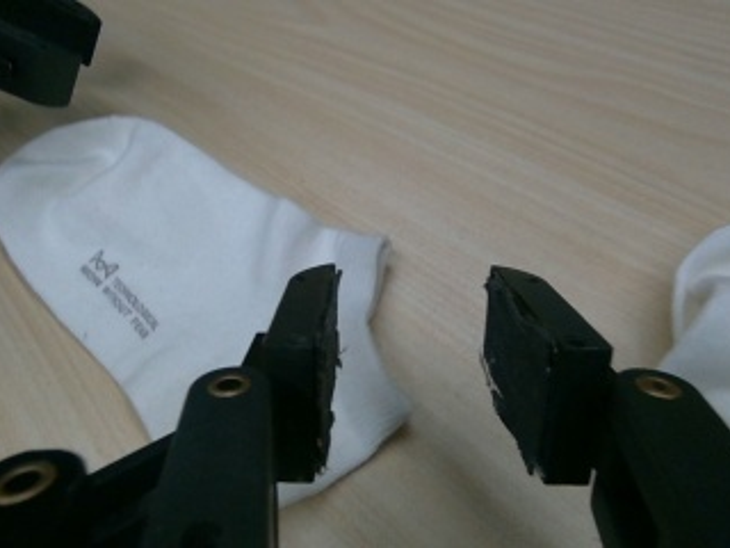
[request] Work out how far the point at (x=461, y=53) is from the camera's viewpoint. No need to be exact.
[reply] 9 in
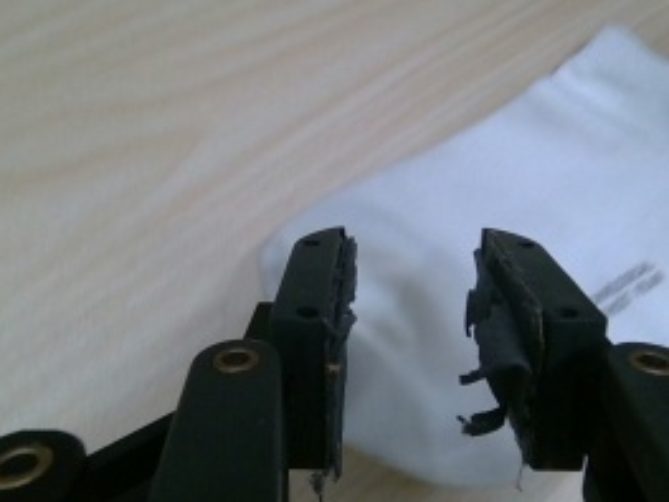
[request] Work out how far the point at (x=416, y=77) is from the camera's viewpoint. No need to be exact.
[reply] 7 in
